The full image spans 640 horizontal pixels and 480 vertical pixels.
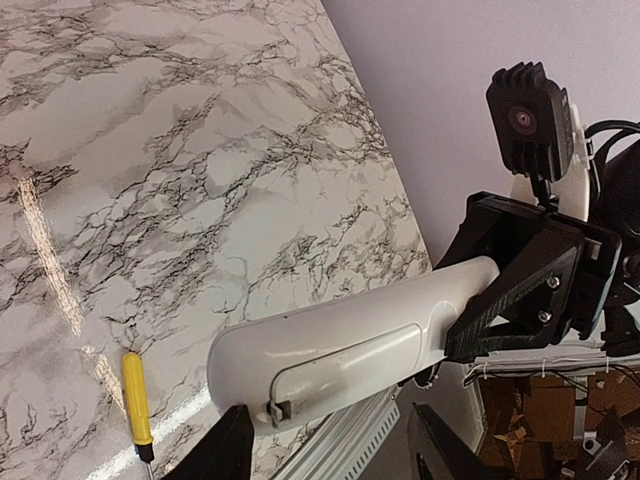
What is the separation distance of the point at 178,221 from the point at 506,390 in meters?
2.239

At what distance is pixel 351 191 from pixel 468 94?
1.010 ft

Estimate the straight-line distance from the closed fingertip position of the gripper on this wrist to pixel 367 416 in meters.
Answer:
0.432

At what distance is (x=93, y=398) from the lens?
0.722 ft

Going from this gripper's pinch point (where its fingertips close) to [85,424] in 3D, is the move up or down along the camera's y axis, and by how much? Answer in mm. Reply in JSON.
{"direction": "down", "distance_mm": 97}

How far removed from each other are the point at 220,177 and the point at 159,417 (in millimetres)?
259

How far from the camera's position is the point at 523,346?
14.9 centimetres

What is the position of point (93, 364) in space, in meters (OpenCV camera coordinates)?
(-0.198, 0.100, 0.228)

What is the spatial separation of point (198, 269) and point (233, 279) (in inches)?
1.67

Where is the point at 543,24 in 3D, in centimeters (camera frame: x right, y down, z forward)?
(38.6, -39.5, 42.4)

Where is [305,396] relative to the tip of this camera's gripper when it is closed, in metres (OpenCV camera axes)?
(-0.008, -0.007, 0.005)

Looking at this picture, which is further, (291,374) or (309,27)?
(309,27)

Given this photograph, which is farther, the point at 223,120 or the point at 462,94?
the point at 462,94

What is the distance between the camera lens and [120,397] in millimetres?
239

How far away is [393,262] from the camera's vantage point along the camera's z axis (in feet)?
1.949

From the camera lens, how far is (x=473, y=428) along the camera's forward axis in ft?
2.533

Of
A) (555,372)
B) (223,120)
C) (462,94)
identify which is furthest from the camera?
(555,372)

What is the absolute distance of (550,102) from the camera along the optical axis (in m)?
0.110

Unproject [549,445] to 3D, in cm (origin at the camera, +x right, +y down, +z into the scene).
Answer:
(176.6, 156.9, 195.0)

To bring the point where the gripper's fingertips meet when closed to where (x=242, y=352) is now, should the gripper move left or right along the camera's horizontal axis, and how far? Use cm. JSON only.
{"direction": "left", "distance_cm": 2.6}

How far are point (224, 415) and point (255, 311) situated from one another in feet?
0.943

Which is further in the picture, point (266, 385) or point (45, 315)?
point (45, 315)

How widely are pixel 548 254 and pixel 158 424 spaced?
0.328 metres

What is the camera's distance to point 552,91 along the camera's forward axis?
0.109 m

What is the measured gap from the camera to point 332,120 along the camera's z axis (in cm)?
53.7

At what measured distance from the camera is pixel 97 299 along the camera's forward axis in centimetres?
24.3

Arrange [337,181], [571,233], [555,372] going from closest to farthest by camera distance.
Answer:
[571,233] < [337,181] < [555,372]
